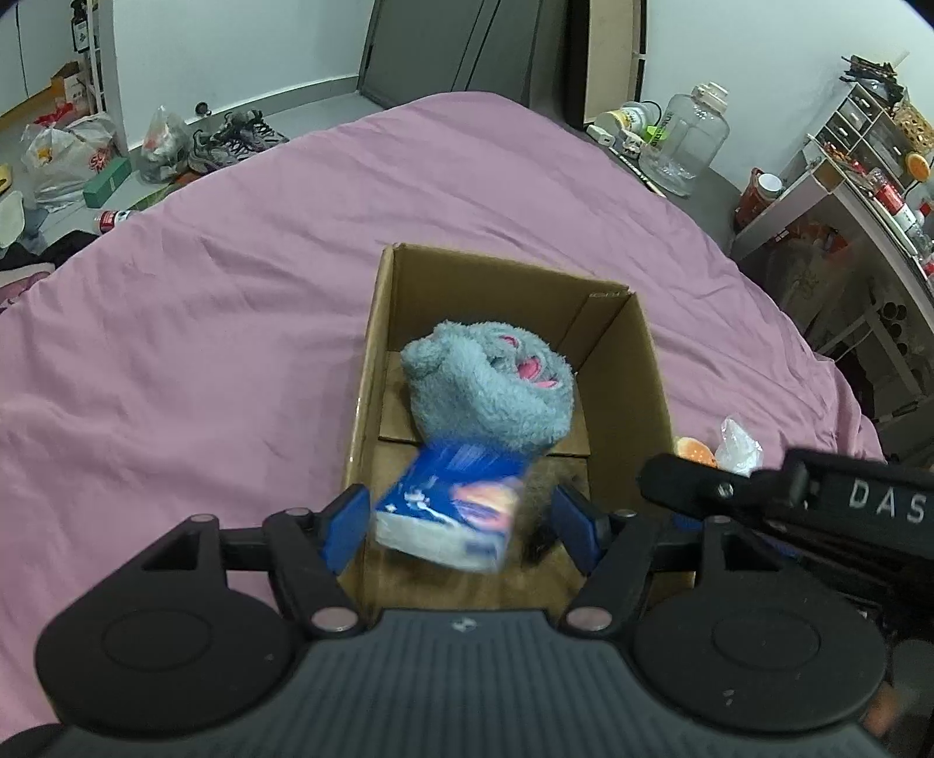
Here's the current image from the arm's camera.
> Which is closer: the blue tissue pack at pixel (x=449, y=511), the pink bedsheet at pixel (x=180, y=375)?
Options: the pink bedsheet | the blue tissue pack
the blue tissue pack
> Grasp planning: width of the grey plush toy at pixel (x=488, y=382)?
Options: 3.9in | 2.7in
3.9in
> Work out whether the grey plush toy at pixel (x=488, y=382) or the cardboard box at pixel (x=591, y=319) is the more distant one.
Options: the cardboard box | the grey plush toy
the cardboard box
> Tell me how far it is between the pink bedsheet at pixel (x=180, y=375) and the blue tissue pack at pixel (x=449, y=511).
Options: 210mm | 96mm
210mm
